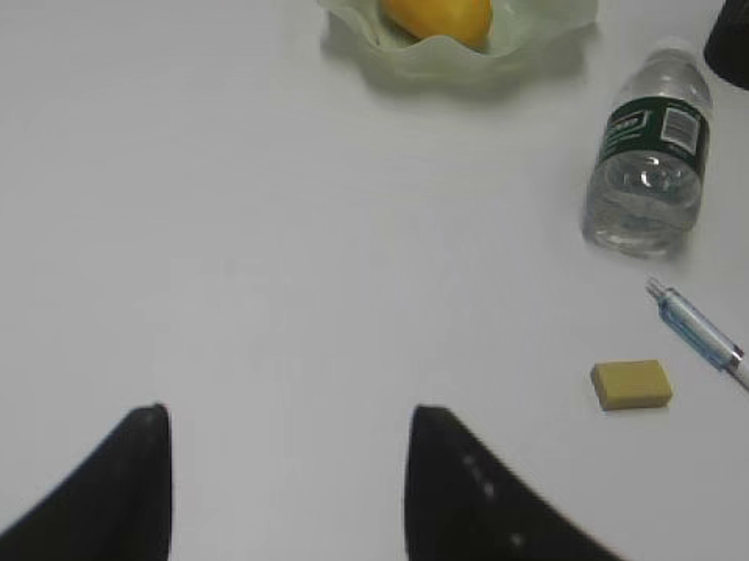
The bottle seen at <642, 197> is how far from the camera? ~419 mm
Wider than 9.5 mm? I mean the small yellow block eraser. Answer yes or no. yes
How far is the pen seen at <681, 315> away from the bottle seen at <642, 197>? ~66 mm
